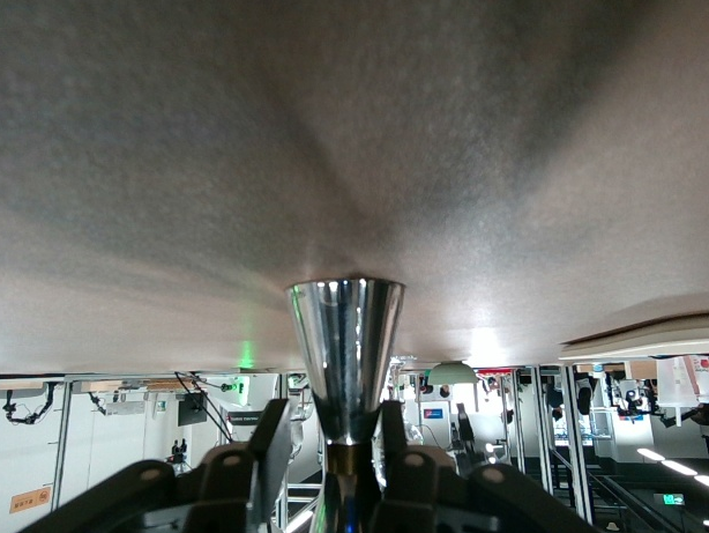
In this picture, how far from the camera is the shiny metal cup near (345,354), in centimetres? 13.4 cm.
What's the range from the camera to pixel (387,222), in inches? Around 3.4 in.
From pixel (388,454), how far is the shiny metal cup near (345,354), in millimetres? Straight line: 31 mm.
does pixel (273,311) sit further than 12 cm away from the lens Yes.
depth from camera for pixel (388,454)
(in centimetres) Somewhere near 12.3 cm.
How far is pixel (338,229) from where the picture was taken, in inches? It's roughly 3.6 in from the lens.
